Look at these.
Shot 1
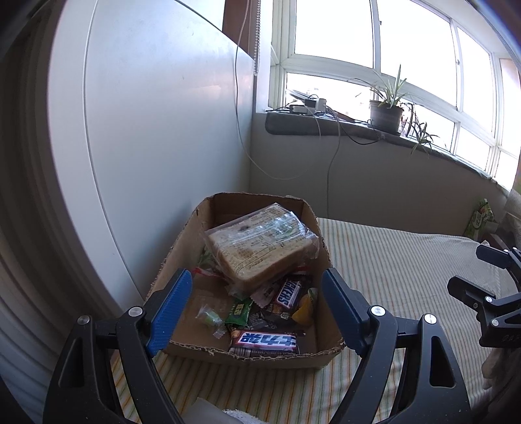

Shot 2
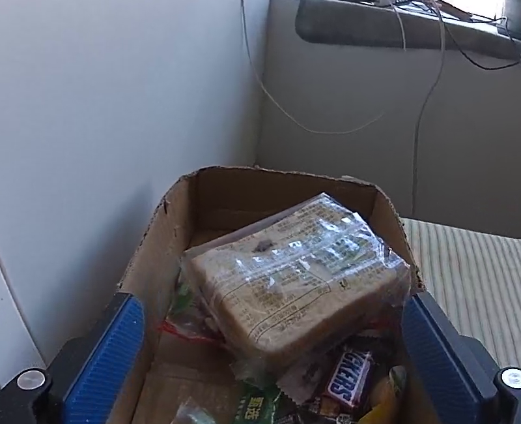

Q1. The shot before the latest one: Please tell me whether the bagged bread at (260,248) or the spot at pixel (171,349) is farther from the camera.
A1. bagged bread at (260,248)

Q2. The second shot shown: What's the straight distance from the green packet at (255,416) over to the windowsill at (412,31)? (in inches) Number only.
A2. 24.7

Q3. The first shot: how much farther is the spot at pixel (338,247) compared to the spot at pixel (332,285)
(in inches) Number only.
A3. 8.9

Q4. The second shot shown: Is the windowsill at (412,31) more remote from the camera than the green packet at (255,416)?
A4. Yes.

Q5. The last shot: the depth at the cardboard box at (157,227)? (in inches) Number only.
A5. 10.6

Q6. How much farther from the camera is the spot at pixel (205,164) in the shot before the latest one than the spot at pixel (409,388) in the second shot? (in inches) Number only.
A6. 6.5

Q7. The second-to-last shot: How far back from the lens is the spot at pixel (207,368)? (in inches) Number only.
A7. 5.7

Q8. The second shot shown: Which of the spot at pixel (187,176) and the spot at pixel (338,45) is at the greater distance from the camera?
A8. spot at pixel (338,45)

